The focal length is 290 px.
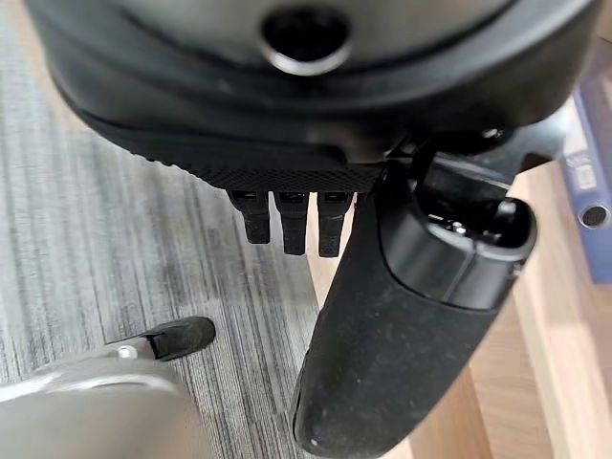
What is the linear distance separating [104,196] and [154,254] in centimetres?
13.7

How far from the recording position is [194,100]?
0.05 meters

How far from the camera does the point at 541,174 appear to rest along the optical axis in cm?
31.8

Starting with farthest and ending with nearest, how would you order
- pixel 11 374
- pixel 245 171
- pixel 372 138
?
pixel 11 374 > pixel 245 171 > pixel 372 138

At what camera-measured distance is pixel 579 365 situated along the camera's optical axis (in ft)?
0.97

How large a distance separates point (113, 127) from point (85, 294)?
591 mm

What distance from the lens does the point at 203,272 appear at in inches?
22.64

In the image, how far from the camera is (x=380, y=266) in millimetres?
64

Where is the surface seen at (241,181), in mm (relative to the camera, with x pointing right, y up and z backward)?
(-25, 19, -92)

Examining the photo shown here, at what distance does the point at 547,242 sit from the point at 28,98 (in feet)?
2.72

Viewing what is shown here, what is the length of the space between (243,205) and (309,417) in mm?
93

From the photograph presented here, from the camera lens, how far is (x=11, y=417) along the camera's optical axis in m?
0.17

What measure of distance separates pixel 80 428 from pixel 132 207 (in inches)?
18.42

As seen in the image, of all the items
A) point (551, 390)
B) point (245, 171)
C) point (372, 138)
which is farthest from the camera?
point (551, 390)

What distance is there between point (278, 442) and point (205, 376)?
0.20 meters

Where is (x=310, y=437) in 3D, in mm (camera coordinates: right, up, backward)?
(-3, -66, -98)

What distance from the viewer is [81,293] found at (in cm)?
50.2

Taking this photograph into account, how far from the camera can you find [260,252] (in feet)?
2.05

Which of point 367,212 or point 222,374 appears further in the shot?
point 222,374

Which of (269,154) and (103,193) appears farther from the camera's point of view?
(103,193)

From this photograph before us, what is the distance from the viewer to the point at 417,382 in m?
0.07

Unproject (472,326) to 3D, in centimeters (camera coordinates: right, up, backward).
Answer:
(3.4, -1.9, -6.4)
